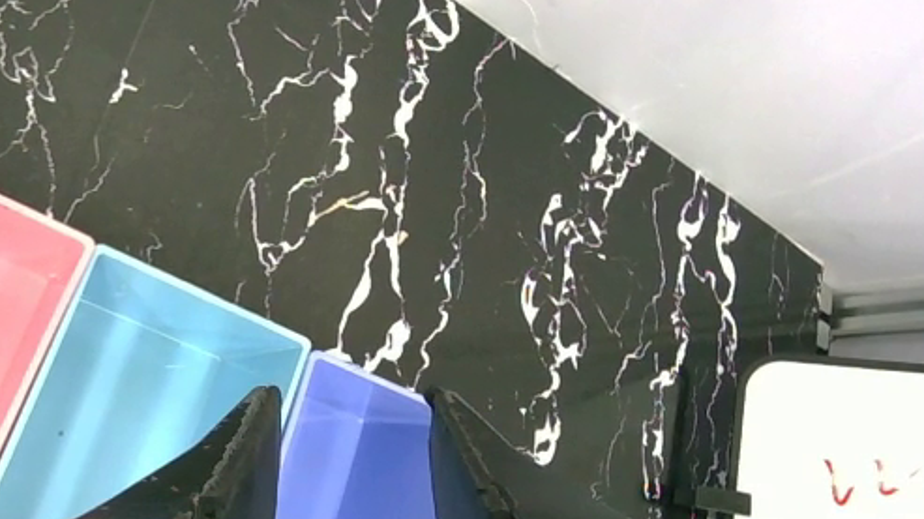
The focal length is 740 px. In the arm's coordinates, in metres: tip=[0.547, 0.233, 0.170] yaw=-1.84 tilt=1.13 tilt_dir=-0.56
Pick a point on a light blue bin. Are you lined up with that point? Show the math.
Light blue bin: pixel (150, 360)
Where the gripper would land, going straight down: (151, 424)
Offset right in the picture ≈ -0.002 m
Offset up in the picture ≈ 0.023 m
Picture right, in the arm's axes = (cos(yaw), sin(yaw)) = (cos(-1.84), sin(-1.84)) = (-0.266, -0.964)
Picture up, in the arm's axes = (-sin(yaw), cos(yaw)) = (0.964, -0.266)
Move = offset right × picture right + offset up × picture up = -0.002 × (-0.266, -0.964) + 0.023 × (0.964, -0.266) = (0.023, -0.004) m
Goal = tip + move = (0.547, 0.233) + (0.023, -0.004) = (0.570, 0.229) m
Length of the move = √(0.023² + (-0.004)²) = 0.023 m
Lined up (within 0.02 m)? 0.023 ≥ 0.02, so no
